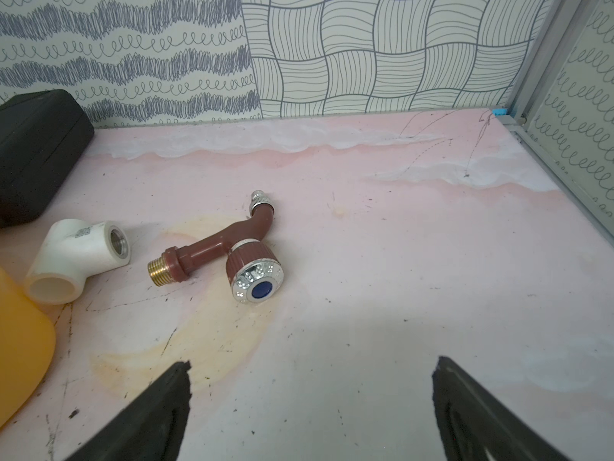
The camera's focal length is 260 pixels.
**Compared with the jaws, is the brown tap on the left or the right?**
left

**Please estimate how far the white plastic pipe tee lies ahead of the gripper tips along its pointing axis. Use centimetres. Number only.**
10.6

**Compute the depth of the brown tap in camera coordinates. Use centimetres. Number only.**
17.4

